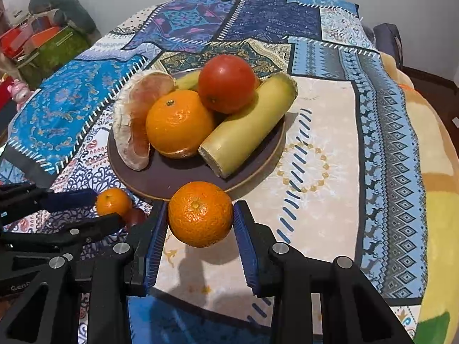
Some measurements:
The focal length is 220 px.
The real width of the red tomato seen at <227, 80> is roughly 0.046 m.
Going straight from the red tomato seen at <227, 80> to the yellow cut fruit seen at <229, 145> covers 0.051 m.
Depth comparison of the brown plate and the yellow cut fruit seen at <229, 145>: the farther is the brown plate.
The z-distance from the camera to the red tomato seen at <227, 80> is 0.157 m.
